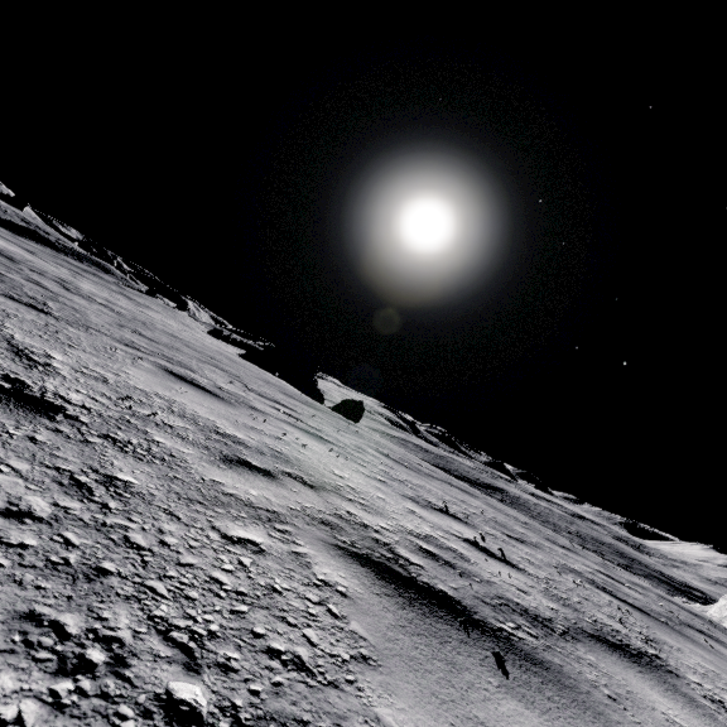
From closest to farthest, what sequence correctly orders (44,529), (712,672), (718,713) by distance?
(44,529) < (718,713) < (712,672)

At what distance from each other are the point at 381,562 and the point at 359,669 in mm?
945

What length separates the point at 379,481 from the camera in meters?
4.62

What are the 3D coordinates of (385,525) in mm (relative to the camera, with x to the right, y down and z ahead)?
(163, 1145, 2891)

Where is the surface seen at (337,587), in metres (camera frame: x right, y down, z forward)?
(-0.10, 0.91, 1.68)

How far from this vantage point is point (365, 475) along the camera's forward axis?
459cm

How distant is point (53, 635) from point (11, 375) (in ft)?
6.84

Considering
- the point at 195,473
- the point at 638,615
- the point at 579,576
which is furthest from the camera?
the point at 579,576

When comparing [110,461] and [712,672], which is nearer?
[110,461]

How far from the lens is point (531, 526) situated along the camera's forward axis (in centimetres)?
806

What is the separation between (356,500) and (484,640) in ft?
4.97

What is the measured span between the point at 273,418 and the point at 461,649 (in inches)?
166

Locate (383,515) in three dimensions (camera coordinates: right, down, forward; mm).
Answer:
(158, 1165, 3133)

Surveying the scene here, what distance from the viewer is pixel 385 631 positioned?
152cm

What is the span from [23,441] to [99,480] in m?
0.36

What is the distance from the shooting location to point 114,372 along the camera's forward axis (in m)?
3.72

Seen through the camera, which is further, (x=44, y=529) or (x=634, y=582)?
(x=634, y=582)

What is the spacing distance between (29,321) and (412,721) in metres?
4.97

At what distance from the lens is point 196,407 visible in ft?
12.8

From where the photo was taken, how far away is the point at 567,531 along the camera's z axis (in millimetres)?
57778

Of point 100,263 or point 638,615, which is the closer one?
point 638,615

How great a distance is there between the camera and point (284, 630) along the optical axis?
1267 mm

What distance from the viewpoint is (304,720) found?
0.98 meters
